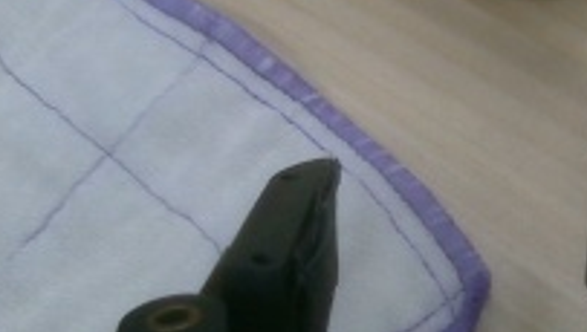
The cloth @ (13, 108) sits 6.9 in from the camera.
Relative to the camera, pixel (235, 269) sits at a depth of 2.9 in.
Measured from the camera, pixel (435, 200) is 5.6 in away.
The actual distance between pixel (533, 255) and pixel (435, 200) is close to 1.0 in.
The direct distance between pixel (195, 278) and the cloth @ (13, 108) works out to 2.7 in.
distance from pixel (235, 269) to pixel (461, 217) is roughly 3.2 in
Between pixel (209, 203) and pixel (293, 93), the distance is 1.3 in.
